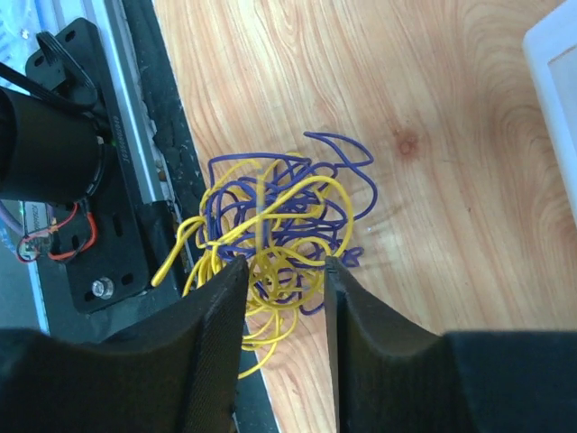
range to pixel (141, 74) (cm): 28.3
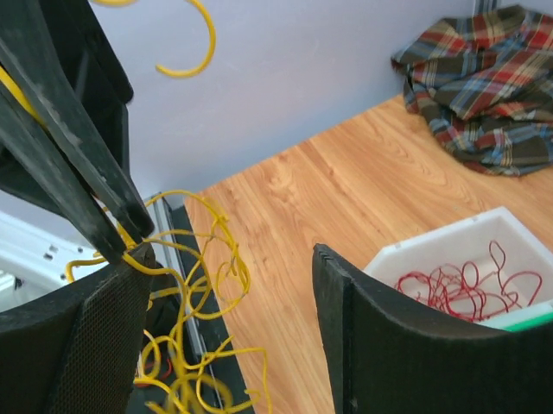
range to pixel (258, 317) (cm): 49.3
